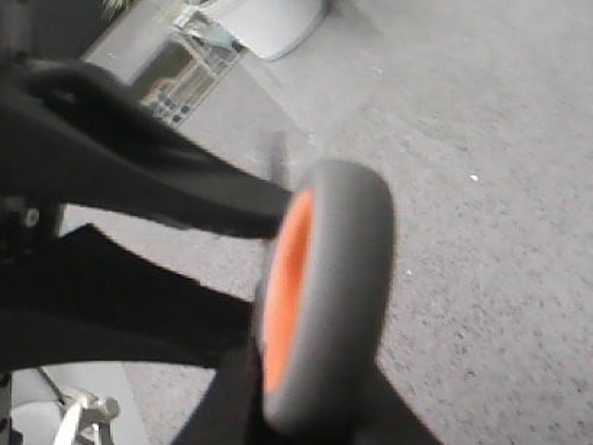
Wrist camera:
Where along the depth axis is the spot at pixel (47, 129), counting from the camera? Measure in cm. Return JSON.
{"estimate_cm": 15.3}
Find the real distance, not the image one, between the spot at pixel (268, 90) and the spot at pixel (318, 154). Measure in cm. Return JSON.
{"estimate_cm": 27.0}
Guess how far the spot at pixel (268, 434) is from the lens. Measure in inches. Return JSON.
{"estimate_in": 3.7}
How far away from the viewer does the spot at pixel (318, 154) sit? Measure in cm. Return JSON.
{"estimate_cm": 79.6}
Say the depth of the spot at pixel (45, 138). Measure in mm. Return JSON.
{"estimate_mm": 154}
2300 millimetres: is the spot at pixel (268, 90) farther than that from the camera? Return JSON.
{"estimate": false}
